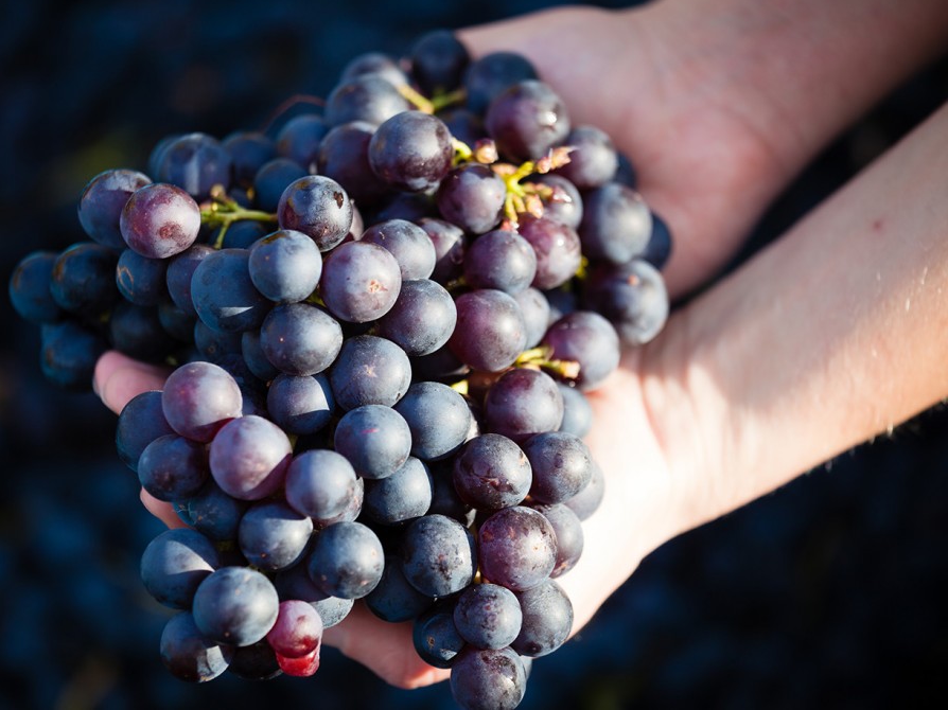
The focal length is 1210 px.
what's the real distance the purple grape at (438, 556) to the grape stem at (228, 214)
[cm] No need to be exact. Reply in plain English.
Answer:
A straight line from the purple grape at (438, 556) to the grape stem at (228, 214) would be 9 centimetres long.
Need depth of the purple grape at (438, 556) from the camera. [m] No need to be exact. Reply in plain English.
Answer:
The purple grape at (438, 556) sits 0.25 metres from the camera.
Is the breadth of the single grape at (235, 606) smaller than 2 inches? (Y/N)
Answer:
Y
